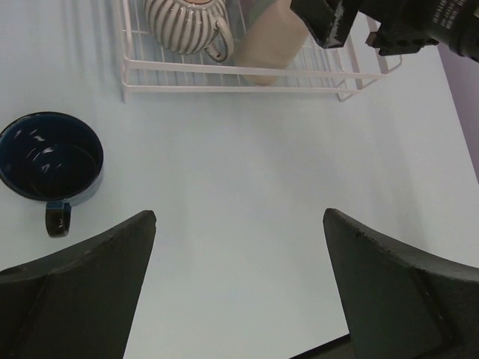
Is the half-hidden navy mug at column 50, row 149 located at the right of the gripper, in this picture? No.
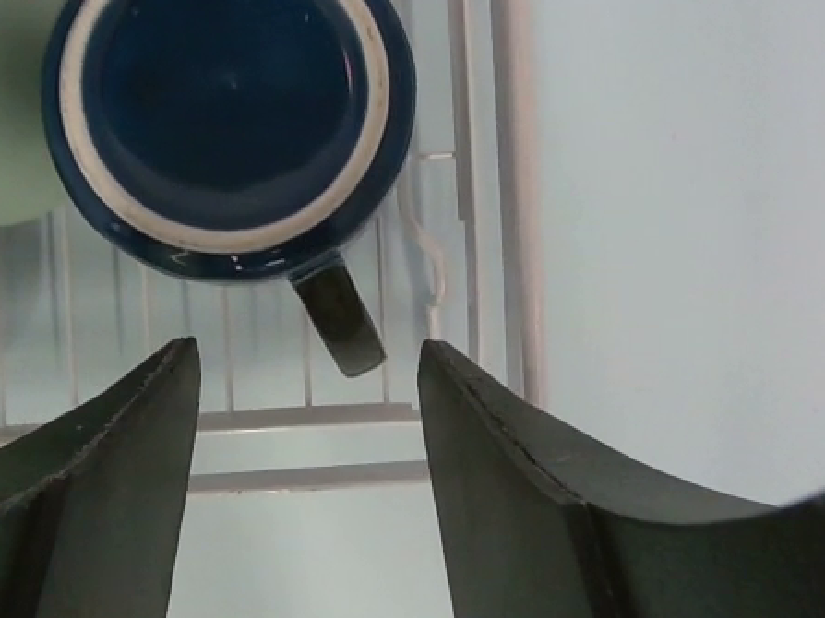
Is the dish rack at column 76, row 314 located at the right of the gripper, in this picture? No.
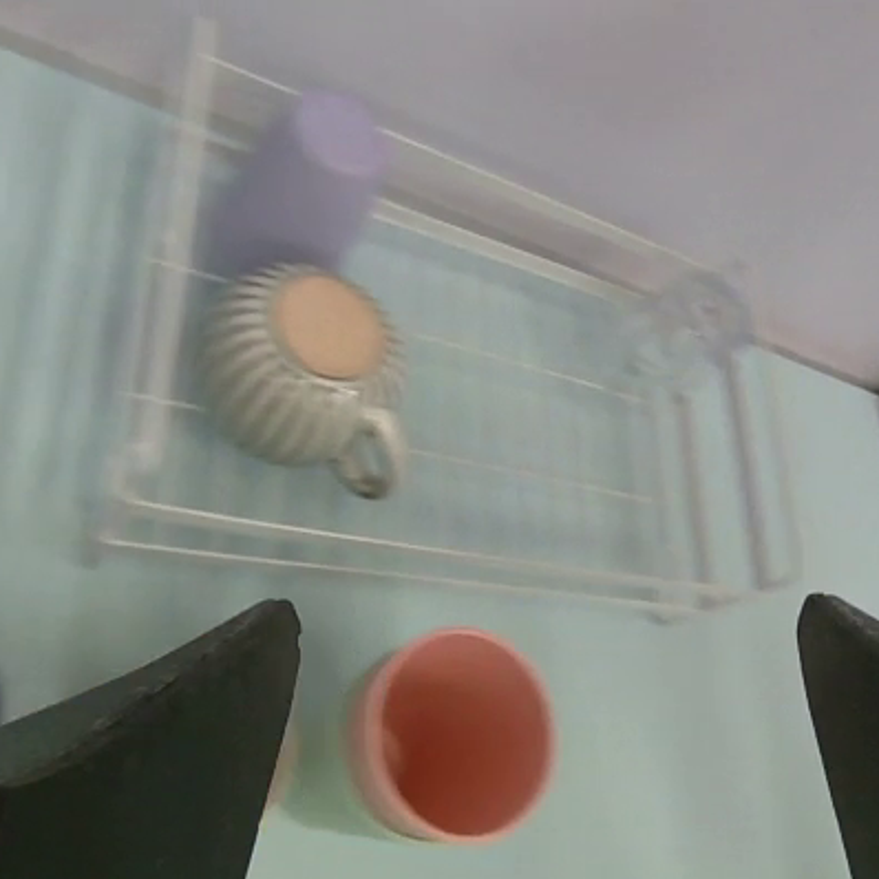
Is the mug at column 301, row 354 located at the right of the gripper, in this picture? No.
